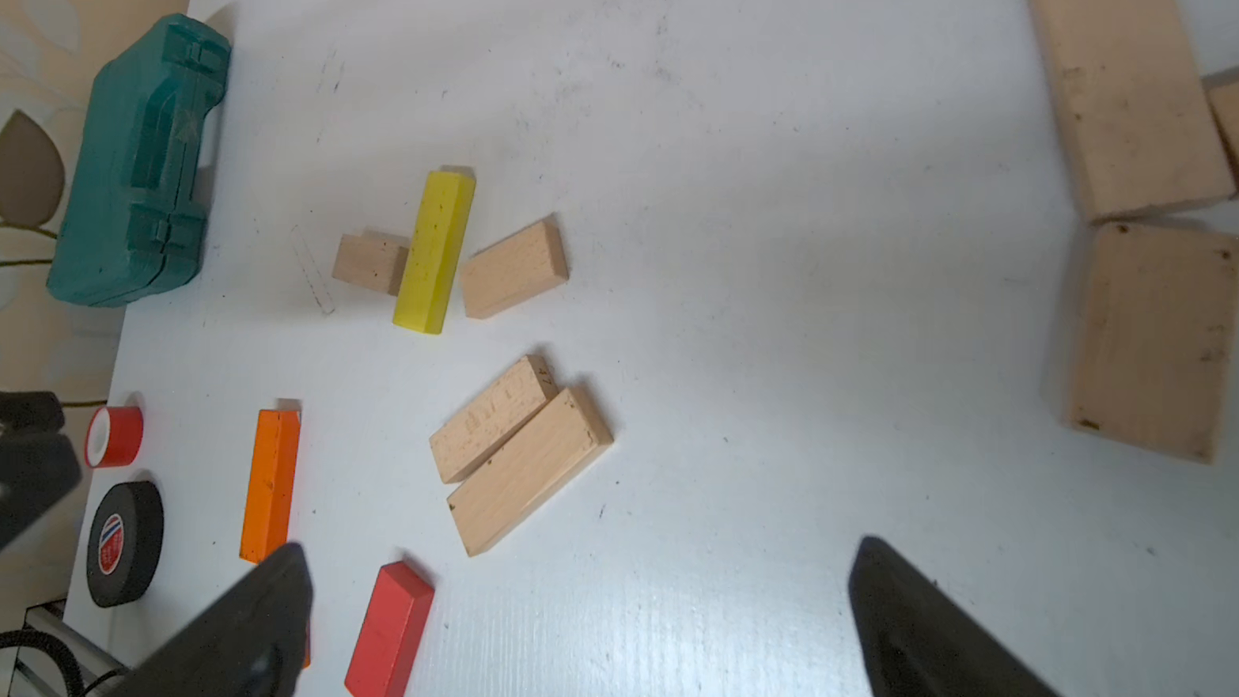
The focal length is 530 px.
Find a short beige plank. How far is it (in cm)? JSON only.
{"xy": [562, 437], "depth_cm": 24.3}
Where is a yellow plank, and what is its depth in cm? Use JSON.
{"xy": [446, 194], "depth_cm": 31.8}
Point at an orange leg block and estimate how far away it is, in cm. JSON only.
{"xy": [278, 434], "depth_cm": 35.7}
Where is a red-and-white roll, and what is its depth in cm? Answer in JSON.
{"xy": [114, 434], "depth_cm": 47.2}
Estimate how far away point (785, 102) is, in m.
0.24
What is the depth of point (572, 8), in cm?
31.3
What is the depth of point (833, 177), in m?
0.22
